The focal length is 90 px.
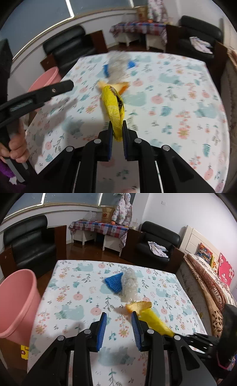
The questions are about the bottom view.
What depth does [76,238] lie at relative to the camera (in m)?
1.647

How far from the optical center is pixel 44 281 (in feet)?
2.555

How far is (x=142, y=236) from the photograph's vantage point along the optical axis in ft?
4.260

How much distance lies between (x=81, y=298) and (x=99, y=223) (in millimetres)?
1600

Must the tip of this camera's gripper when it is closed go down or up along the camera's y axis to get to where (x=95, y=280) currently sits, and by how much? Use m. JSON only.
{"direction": "up", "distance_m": 0.064}

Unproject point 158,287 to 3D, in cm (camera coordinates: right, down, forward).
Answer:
(13.9, -1.3, 30.2)

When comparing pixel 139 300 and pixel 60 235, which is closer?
pixel 139 300

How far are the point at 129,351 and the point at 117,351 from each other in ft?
0.075

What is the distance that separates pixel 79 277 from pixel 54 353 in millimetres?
228

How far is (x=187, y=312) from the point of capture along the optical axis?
0.804ft

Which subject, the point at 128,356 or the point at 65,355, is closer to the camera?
the point at 65,355

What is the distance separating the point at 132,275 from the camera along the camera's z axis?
0.233m

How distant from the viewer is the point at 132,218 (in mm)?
1422

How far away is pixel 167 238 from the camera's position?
1.336 m

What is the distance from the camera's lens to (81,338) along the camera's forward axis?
6.8cm

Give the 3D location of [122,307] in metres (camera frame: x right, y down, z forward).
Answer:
(0.008, 0.040, 0.212)

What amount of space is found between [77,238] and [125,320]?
6.898 feet

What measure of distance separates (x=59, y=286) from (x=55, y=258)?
39.36 inches

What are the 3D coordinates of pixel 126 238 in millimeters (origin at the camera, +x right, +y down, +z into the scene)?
(118, -787, 1228)

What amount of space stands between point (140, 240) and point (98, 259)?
752 mm

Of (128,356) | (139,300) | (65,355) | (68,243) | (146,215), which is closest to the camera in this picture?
(65,355)

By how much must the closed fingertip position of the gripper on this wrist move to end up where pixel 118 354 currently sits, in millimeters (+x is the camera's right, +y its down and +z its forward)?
(0, 78, 5)

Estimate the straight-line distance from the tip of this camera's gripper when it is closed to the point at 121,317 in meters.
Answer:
0.068

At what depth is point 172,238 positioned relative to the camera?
130.2 cm

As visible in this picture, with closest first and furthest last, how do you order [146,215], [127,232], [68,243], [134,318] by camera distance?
1. [134,318]
2. [127,232]
3. [146,215]
4. [68,243]

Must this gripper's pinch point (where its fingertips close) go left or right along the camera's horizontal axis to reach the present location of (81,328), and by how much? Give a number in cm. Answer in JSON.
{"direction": "left", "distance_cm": 7.2}

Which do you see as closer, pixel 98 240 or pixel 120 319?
pixel 120 319
